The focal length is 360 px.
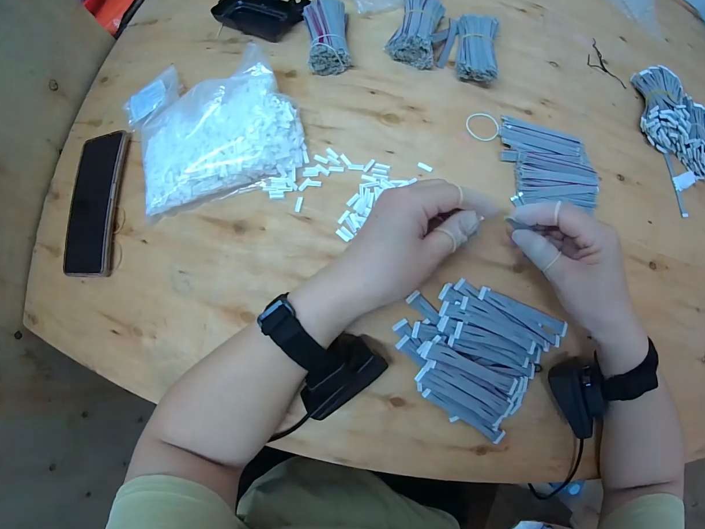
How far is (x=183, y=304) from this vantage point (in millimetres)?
302

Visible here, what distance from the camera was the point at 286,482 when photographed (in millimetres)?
333

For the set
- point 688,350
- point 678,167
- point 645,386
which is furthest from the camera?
point 678,167

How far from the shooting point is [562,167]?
0.28 metres

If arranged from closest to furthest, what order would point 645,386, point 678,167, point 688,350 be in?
point 645,386 → point 688,350 → point 678,167

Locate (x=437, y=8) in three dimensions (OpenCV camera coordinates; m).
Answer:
(0.088, -0.276, 0.301)

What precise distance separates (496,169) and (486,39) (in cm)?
14.0

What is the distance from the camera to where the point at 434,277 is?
0.967 ft

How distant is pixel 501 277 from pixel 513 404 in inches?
4.41

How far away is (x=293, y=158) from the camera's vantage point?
0.30 meters

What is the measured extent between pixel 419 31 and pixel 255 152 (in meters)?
0.19

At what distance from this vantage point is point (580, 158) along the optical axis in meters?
0.28

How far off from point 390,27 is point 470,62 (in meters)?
0.11

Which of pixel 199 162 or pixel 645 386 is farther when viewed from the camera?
pixel 199 162

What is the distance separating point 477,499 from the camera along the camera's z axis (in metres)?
0.47

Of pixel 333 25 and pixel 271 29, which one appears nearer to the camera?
pixel 333 25

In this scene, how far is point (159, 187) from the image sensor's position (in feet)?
0.94

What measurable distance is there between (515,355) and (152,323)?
0.33 metres

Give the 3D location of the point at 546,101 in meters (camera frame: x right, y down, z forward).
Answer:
(0.208, -0.175, 0.311)

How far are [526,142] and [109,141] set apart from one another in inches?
17.45

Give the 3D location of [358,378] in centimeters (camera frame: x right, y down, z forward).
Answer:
(0.4, 8.6, 25.7)

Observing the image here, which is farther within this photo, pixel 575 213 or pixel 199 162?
pixel 199 162

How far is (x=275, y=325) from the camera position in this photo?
220mm
